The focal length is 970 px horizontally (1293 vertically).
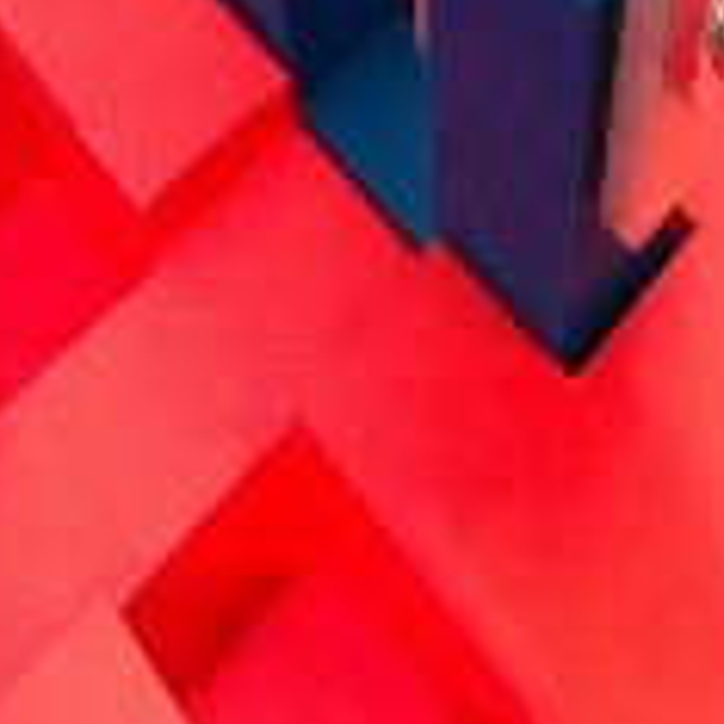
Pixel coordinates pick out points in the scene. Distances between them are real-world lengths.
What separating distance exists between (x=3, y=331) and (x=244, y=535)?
81 millimetres

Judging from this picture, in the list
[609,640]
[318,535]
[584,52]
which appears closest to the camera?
[584,52]

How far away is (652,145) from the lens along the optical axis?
0.404 feet

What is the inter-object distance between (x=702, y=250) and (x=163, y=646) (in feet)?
0.347

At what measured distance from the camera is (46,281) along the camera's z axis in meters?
0.228

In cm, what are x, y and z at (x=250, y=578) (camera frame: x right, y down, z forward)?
(-2.0, 2.9, 18.4)

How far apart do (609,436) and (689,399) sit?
14mm

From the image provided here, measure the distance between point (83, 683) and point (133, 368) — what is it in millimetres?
46

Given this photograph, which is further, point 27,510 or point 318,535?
point 318,535

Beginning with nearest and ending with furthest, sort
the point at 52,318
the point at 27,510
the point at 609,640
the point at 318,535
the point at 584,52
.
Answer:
the point at 584,52
the point at 609,640
the point at 27,510
the point at 318,535
the point at 52,318

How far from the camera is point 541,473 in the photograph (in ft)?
0.489

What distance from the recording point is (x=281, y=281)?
0.591 feet

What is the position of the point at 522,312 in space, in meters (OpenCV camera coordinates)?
(0.027, -0.006, 0.158)

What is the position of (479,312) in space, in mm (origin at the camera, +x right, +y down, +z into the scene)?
(20, -6, 163)

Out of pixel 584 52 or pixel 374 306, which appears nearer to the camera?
pixel 584 52

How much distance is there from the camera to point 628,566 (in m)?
0.141

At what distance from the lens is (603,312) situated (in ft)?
0.531

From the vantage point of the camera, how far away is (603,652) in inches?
5.39

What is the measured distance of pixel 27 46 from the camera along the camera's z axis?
0.196 meters

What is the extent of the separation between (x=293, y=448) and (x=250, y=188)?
0.136ft

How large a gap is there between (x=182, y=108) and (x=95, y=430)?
0.048 m

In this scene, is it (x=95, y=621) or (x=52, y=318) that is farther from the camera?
(x=52, y=318)

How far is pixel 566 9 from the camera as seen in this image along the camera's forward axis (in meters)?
0.116
